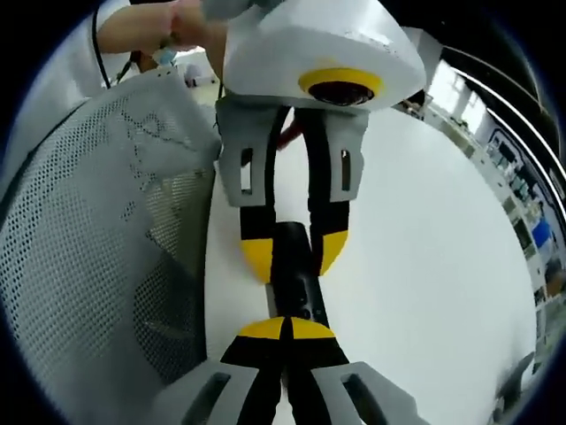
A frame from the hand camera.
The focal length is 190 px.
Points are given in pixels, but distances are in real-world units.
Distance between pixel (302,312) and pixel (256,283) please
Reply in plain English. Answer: approx 4.7 cm
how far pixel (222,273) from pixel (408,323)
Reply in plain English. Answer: Somewhere around 19.1 cm.
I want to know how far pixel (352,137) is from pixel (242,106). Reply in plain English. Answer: Roughly 7.0 cm in a straight line.
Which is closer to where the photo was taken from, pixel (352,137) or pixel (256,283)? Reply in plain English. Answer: Pixel (352,137), by the look of it.
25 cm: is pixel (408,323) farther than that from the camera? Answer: No
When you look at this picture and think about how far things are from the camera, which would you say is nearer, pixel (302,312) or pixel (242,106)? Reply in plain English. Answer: Pixel (242,106) is in front.
